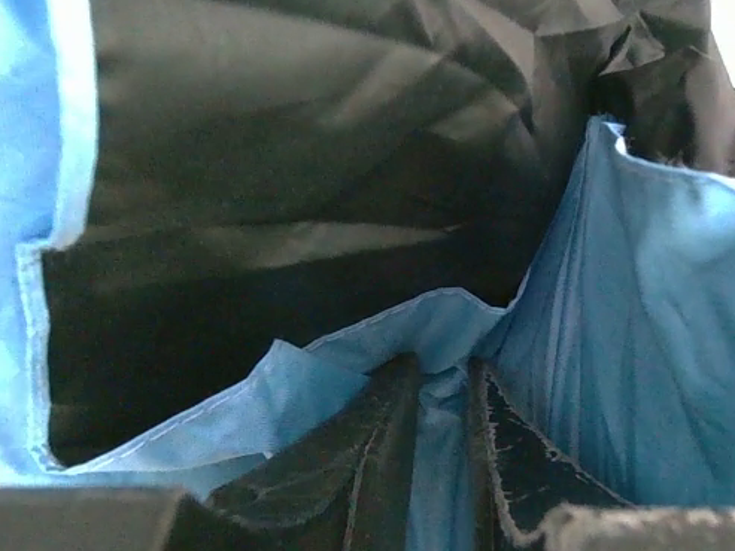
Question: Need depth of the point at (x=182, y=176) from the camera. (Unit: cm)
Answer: 11.2 cm

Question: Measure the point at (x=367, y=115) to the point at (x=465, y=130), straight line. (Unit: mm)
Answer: 22 mm

